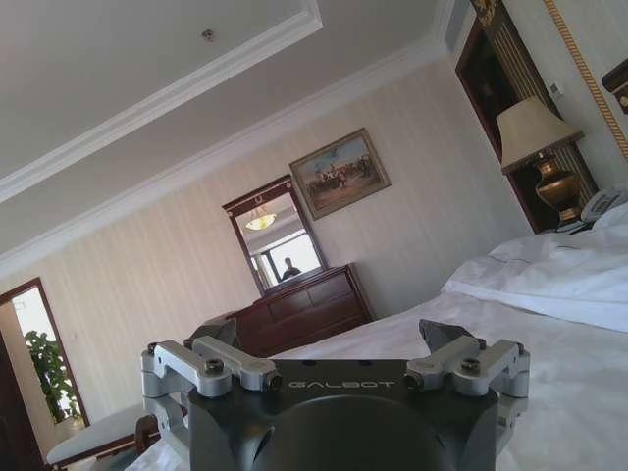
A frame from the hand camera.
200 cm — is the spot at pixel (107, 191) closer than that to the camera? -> No
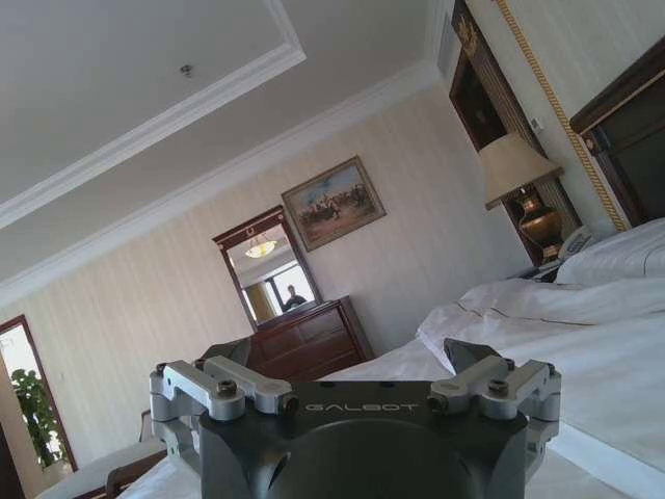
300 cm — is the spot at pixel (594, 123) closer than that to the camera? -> Yes
